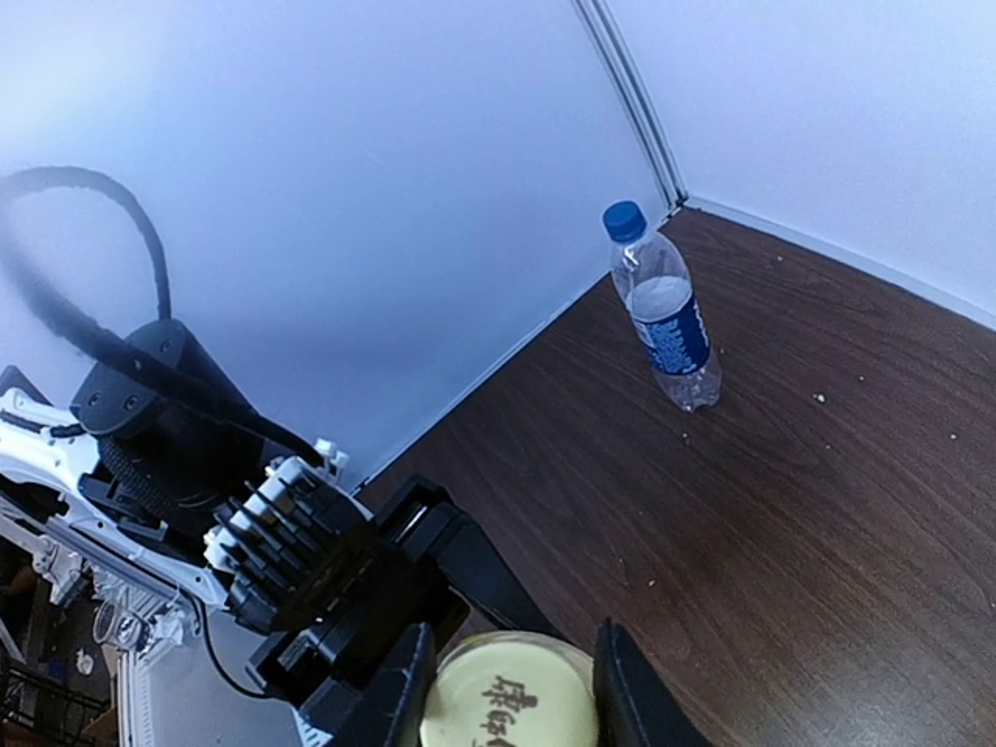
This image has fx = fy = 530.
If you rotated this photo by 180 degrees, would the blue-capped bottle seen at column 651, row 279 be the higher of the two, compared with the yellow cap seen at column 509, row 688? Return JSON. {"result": "no"}
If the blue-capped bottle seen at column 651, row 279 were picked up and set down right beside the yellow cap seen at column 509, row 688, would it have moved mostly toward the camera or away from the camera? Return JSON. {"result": "toward the camera"}
